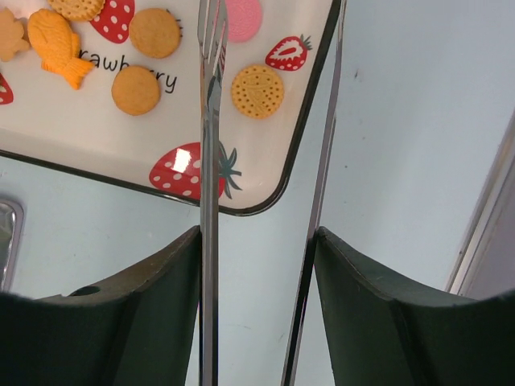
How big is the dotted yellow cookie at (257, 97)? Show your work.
Physical span ≈ 4.7 cm
Opposite edges: (257, 65), (257, 118)
Apparent span = 118 - 65 = 53 px
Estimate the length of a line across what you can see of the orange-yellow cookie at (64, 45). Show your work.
Physical span ≈ 3.5 cm
Opposite edges: (42, 58), (79, 38)
Apparent span = sqrt((79 - 42)^2 + (58 - 38)^2) = 42 px
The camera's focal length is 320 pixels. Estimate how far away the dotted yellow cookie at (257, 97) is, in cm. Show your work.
Distance = focal length * physical span / apparent span = 320 * 4.7 / 53 = 28.4 cm
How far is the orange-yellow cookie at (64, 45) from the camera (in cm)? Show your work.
Distance = focal length * physical span / apparent span = 320 * 3.5 / 42 = 26.7 cm
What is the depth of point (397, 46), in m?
0.296
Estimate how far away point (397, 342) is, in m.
0.059
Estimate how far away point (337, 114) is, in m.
0.306
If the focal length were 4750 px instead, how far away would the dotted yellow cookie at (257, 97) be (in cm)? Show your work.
Distance = focal length * physical span / apparent span = 4750 * 4.7 / 53 = 421.2 cm
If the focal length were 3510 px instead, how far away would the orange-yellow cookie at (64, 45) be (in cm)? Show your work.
Distance = focal length * physical span / apparent span = 3510 * 3.5 / 42 = 292.5 cm
